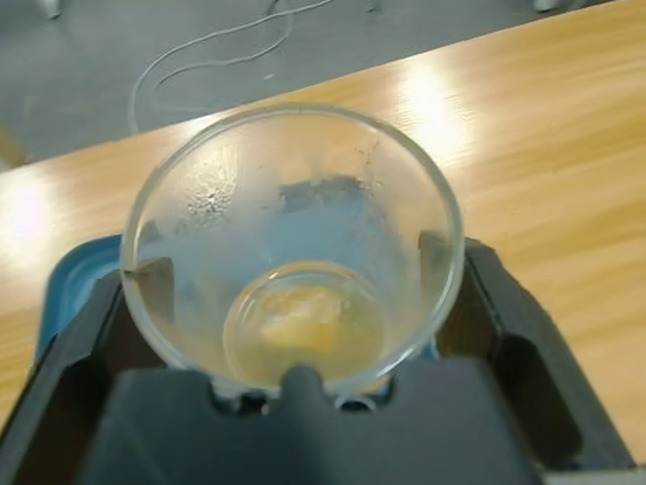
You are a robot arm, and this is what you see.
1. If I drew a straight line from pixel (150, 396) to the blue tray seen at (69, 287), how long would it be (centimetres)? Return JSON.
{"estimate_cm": 28.0}
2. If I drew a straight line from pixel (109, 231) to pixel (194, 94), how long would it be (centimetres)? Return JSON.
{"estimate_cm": 151.8}
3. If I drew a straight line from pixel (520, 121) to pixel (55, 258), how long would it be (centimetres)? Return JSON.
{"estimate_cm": 35.9}
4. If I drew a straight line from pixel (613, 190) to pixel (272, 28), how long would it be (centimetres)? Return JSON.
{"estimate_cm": 183.3}
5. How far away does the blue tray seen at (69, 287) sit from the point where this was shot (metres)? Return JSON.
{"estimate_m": 0.282}
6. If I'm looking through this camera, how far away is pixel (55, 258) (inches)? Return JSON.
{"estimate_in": 11.9}
